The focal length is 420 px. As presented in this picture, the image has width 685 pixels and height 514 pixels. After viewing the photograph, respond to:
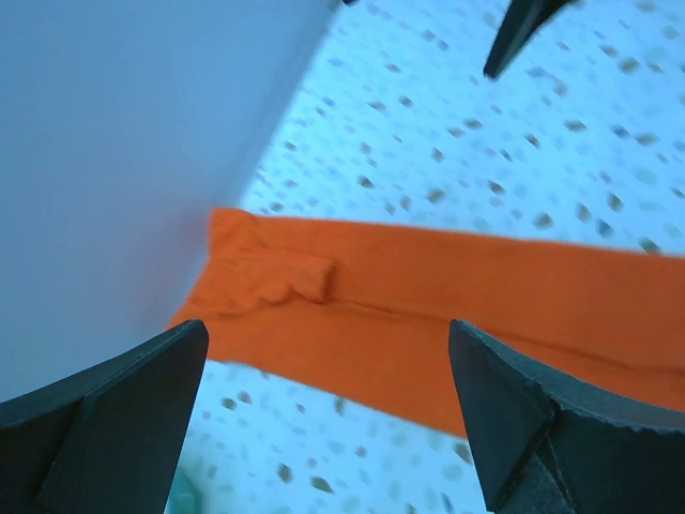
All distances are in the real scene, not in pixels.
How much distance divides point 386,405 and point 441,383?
0.060m

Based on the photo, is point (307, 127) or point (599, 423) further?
point (307, 127)

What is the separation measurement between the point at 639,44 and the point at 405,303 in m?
0.413

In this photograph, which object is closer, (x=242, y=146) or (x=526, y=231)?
(x=526, y=231)

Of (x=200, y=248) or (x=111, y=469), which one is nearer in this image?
(x=111, y=469)

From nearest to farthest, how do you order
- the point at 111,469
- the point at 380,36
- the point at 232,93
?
the point at 111,469, the point at 232,93, the point at 380,36

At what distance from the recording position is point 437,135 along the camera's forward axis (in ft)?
1.805

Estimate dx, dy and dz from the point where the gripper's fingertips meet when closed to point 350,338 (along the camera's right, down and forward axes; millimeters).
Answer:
(9, 64, 321)

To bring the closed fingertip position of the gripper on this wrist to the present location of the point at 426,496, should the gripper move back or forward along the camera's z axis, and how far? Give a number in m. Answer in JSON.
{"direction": "forward", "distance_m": 0.230}

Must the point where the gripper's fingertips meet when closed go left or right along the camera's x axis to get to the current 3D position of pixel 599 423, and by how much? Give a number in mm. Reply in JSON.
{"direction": "right", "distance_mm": 47}

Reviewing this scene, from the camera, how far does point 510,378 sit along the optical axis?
9.5cm

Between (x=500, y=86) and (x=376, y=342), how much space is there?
0.370 metres

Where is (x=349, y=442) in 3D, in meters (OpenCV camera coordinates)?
(0.000, 0.187, 0.426)

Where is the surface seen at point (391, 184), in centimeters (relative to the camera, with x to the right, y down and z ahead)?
(5.4, -9.9, 54.5)

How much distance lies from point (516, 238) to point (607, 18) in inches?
12.78

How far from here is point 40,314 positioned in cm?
46.0

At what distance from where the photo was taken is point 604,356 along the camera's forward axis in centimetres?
36.4

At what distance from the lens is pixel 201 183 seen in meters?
0.610

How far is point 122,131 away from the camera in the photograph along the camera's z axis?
1.642 ft

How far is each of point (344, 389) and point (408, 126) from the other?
358 millimetres

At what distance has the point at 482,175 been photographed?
497 millimetres

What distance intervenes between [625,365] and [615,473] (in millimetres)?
363

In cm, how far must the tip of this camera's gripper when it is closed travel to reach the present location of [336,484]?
33.2

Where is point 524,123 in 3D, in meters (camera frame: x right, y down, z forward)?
(0.213, -0.166, 0.504)

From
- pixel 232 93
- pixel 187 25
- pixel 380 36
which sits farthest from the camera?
pixel 380 36

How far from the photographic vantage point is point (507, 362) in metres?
0.102

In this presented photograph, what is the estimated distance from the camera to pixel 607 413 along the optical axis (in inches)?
2.80
